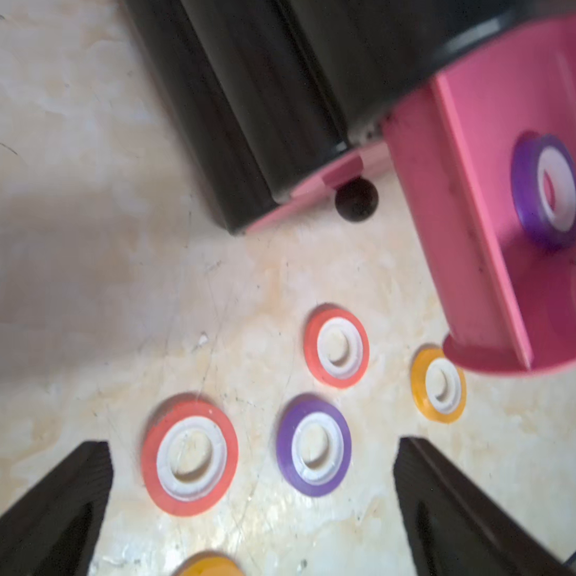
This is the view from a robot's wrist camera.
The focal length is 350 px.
Using top-left origin pixel coordinates, which of the purple tape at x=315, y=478 or the black knob has the maximum vertical coordinate?
the purple tape

Sideways bump of the black knob with the gripper: leading edge is right or left, camera view?
right

